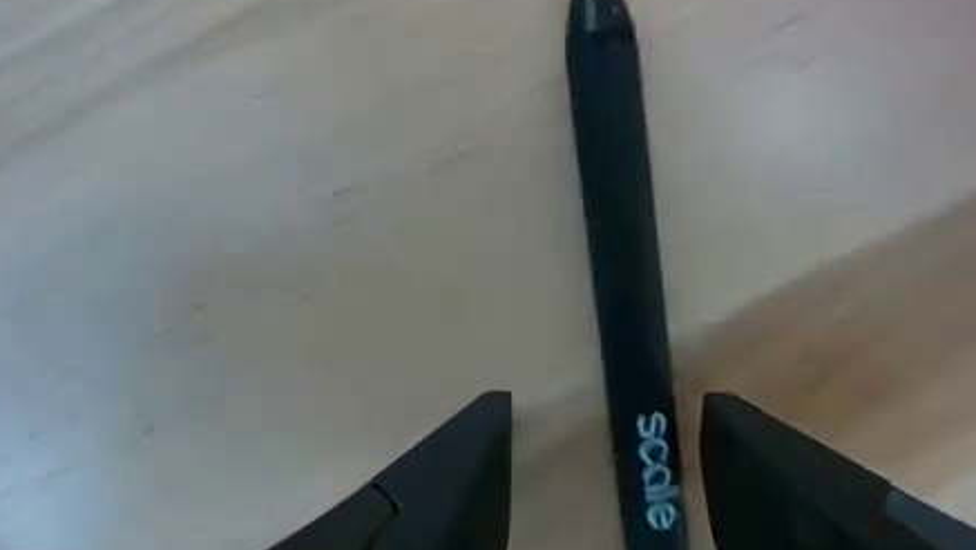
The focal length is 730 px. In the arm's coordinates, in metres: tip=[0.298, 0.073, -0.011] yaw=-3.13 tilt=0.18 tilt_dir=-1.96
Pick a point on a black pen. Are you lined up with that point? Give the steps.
Black pen: pixel (619, 231)
Going straight down, the gripper lands at: (619, 430)
Error right in the image ≈ -0.001 m
Error up in the image ≈ 0.030 m
Image right, in the arm's axes = (cos(yaw), sin(yaw)) = (cos(-3.13), sin(-3.13)) = (-1.000, -0.012)
Image up, in the arm's axes = (-sin(yaw), cos(yaw)) = (0.012, -1.000)
Move = error right * image right + error up * image up = -0.001 * (-1.000, -0.012) + 0.030 * (0.012, -1.000) = (0.001, -0.030) m
Goal = tip + move = (0.298, 0.073) + (0.001, -0.030) = (0.299, 0.043) m
Length of the move = sqrt(0.001^2 + (-0.030)^2) = 0.030 m
Lined up (within 0.02 m)? 0.030 >= 0.02, so no
